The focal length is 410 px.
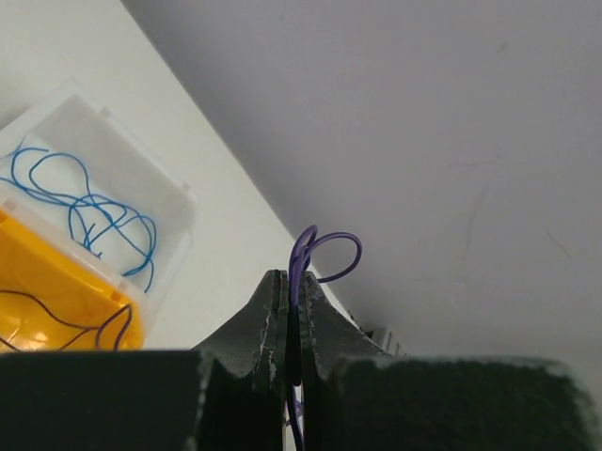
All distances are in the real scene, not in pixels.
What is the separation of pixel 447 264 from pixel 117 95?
0.49 m

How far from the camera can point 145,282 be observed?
38.9 centimetres

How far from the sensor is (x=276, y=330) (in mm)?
91

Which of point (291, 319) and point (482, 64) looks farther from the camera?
point (482, 64)

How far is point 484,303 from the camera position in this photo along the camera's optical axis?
63.1 centimetres

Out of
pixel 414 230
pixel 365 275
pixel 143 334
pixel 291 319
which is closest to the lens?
pixel 291 319

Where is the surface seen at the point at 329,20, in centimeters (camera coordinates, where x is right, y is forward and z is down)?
(3.3, 47.5, -23.9)

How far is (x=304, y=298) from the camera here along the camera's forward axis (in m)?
0.11

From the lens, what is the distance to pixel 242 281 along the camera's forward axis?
488mm

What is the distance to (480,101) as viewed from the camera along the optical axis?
1.536 feet

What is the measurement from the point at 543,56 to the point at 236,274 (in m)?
0.41

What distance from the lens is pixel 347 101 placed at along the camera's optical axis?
0.52 metres

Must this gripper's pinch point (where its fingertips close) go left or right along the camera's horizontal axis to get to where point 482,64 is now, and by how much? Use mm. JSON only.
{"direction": "right", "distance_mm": 201}

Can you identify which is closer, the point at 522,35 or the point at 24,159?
the point at 24,159

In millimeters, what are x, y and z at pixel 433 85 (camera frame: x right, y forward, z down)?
(154, 477, -163)

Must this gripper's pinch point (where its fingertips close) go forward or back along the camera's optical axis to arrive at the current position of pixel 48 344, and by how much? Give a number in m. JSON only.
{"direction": "forward", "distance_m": 0.156}

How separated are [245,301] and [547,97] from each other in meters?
0.41

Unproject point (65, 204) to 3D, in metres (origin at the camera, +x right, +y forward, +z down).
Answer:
(-0.204, 0.350, -0.018)

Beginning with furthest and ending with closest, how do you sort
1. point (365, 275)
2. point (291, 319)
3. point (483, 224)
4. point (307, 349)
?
point (365, 275) > point (483, 224) > point (291, 319) > point (307, 349)

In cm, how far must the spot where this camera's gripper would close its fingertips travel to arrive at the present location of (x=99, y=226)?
28.6

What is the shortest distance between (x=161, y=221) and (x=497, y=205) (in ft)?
1.36

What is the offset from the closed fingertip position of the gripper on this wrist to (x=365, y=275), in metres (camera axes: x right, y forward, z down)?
(0.108, 0.527, 0.063)

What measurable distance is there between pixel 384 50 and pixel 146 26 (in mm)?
327

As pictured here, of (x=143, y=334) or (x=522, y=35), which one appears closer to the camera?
(x=143, y=334)

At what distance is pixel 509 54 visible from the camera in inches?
17.08

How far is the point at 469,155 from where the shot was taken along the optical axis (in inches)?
19.98

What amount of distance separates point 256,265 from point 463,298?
341 millimetres
